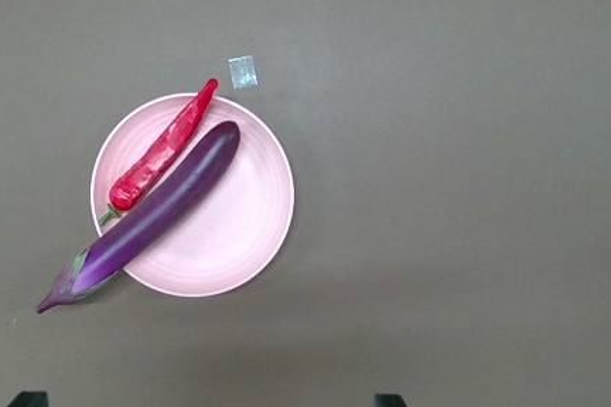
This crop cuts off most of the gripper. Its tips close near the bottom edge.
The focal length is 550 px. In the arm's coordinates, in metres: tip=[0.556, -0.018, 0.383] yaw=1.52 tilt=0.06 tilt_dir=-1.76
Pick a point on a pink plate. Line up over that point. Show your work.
Pink plate: pixel (232, 235)
Spot straight below the gripper: (259, 230)
Gap right in the image ≈ -0.027 m
Gap up in the image ≈ -0.005 m
Image right, in the arm's axes = (cos(yaw), sin(yaw)) = (cos(1.52), sin(1.52)) = (0.051, 0.999)
Image up, in the arm's axes = (-sin(yaw), cos(yaw)) = (-0.999, 0.051)
Move = gap right × image right + gap up × image up = -0.027 × (0.051, 0.999) + (-0.005) × (-0.999, 0.051) = (0.004, -0.027) m
Target = tip + move = (0.556, -0.018) + (0.004, -0.027) = (0.560, -0.045) m
Distance to move = √(0.004² + (-0.027)²) = 0.027 m
Lined up before the move (within 0.02 m)? 0.027 ≥ 0.02, so no
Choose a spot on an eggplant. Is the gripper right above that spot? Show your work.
Eggplant: pixel (191, 181)
Spot straight below the gripper: (259, 230)
Gap right in the image ≈ -0.060 m
Gap up in the image ≈ 0.051 m
Image right, in the arm's axes = (cos(yaw), sin(yaw)) = (cos(1.52), sin(1.52)) = (0.051, 0.999)
Image up, in the arm's axes = (-sin(yaw), cos(yaw)) = (-0.999, 0.051)
Move = gap right × image right + gap up × image up = -0.060 × (0.051, 0.999) + 0.051 × (-0.999, 0.051) = (-0.054, -0.057) m
Target = tip + move = (0.556, -0.018) + (-0.054, -0.057) = (0.502, -0.075) m
Distance to move = √((-0.054)² + (-0.057)²) = 0.079 m
Lined up (within 0.02 m)? 0.079 ≥ 0.02, so no
